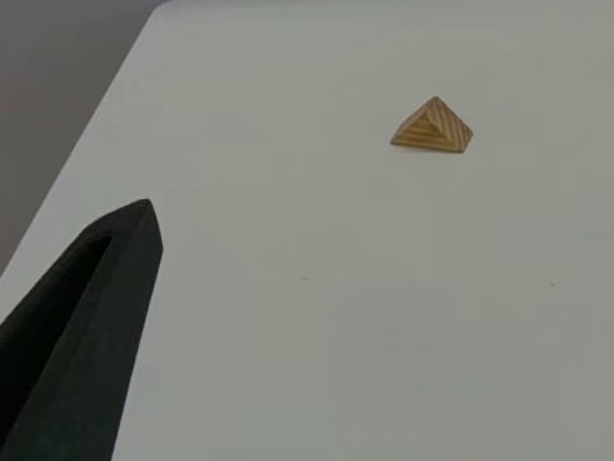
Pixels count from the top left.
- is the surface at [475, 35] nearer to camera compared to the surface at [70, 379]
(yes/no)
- no
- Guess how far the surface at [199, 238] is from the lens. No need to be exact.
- 48 cm
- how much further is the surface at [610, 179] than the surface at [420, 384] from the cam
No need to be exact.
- 9 cm
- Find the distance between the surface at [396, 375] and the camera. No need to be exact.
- 38 cm
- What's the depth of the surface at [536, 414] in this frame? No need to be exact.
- 35 cm
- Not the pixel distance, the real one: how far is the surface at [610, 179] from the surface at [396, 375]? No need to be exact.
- 19 cm
